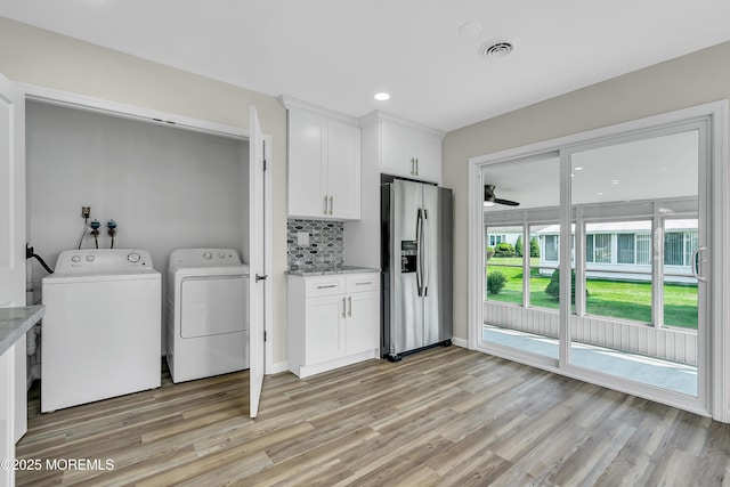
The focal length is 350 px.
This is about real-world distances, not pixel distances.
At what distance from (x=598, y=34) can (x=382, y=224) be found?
2.17 metres

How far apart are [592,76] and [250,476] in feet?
11.8

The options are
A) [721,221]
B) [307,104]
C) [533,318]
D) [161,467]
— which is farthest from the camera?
[533,318]

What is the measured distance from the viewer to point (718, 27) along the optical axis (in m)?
2.19

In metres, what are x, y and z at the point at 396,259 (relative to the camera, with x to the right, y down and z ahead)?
(0.31, 0.16, 3.53)

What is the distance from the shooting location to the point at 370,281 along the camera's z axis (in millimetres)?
3527

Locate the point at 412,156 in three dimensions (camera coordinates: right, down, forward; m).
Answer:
(0.52, -0.95, 3.88)

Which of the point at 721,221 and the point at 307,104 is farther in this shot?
the point at 307,104

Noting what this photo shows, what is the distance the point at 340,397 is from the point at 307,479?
943 mm

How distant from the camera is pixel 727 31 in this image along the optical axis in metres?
2.22

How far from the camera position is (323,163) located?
3492mm

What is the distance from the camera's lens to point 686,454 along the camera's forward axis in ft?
6.47

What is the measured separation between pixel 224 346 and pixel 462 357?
7.62 ft

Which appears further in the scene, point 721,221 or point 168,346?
point 168,346

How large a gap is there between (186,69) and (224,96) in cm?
32

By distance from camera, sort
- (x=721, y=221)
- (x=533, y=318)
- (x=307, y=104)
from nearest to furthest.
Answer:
(x=721, y=221)
(x=307, y=104)
(x=533, y=318)

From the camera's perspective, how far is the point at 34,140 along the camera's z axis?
3055mm

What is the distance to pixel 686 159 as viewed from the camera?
255 cm

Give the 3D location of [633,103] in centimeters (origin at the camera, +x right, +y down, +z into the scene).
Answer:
(207, -108, 273)

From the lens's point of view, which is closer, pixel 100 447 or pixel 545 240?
pixel 100 447

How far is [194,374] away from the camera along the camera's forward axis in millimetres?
3039

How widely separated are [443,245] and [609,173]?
1.64 metres

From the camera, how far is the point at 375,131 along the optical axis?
3617 millimetres
